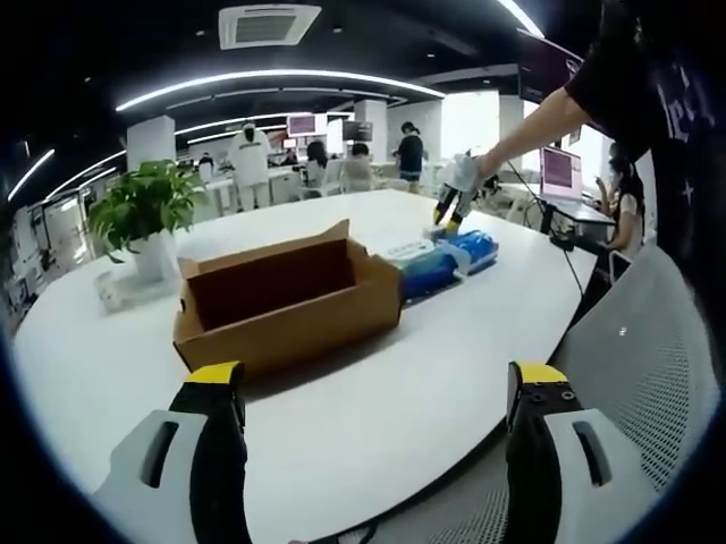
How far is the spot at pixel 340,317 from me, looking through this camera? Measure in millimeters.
approximately 280 millimeters
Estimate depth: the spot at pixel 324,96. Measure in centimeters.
approximately 529.8 centimeters
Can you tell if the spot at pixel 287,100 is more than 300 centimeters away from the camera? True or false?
true
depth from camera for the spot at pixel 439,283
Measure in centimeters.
approximately 43.3 centimeters
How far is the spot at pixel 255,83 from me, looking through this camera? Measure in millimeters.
approximately 3523 millimeters
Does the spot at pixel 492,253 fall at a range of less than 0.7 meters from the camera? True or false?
true
